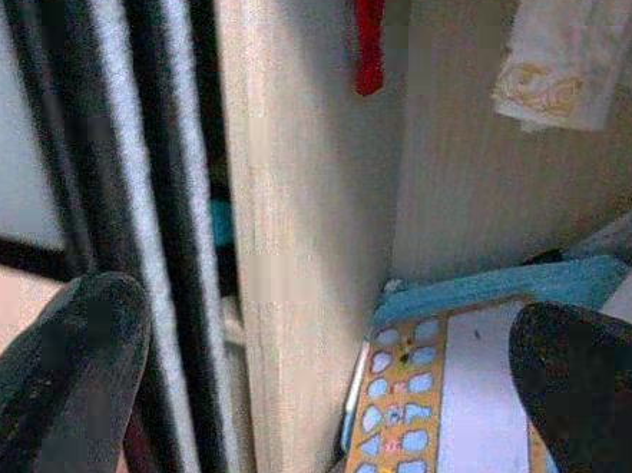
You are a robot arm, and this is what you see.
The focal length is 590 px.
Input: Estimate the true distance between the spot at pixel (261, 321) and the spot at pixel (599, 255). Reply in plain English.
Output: They're about 0.413 m apart.
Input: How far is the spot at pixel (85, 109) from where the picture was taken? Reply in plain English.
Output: I'd say 0.241 m.
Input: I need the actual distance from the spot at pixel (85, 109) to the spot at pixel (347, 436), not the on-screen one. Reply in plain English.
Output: It comes to 0.500 m.
